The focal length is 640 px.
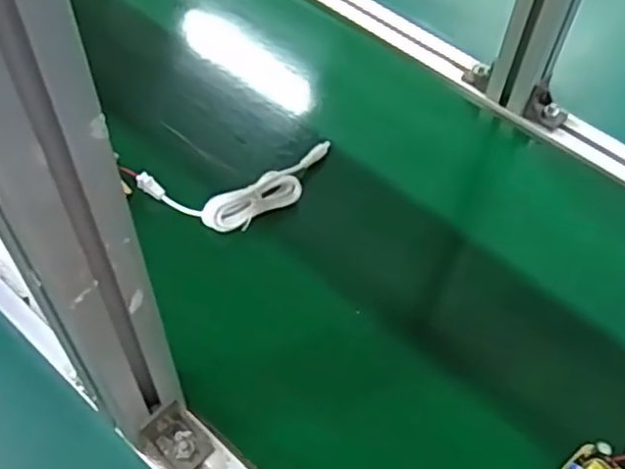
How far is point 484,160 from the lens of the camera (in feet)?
2.25

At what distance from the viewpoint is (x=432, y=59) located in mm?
660

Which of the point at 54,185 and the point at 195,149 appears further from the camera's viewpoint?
the point at 195,149

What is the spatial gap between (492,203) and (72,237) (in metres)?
0.54

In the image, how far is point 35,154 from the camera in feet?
0.69

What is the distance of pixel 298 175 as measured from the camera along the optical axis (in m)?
0.54

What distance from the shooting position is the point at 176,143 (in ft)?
1.85

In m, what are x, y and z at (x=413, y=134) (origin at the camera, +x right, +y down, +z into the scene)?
(0.106, -0.101, 0.687)

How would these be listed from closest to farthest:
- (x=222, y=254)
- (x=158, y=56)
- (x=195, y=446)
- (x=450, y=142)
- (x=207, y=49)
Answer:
(x=195, y=446), (x=222, y=254), (x=158, y=56), (x=207, y=49), (x=450, y=142)

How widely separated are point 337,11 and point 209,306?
0.39 m

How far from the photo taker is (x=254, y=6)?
2.145 ft

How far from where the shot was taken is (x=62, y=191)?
0.23m

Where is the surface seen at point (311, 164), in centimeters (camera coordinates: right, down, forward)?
(-0.1, -5.7, 55.7)

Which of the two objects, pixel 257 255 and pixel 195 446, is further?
pixel 257 255

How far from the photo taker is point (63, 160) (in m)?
0.22

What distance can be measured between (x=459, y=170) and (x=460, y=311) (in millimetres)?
214

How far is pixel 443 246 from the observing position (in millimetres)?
548

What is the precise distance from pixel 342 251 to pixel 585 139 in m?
0.26

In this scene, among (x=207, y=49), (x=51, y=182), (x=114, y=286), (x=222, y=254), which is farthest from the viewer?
(x=207, y=49)

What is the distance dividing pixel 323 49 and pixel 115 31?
216 millimetres

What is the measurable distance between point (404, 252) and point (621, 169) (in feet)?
0.70

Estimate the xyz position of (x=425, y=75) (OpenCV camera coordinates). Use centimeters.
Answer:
(11.4, -15.7, 66.9)

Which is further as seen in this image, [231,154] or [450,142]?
[450,142]
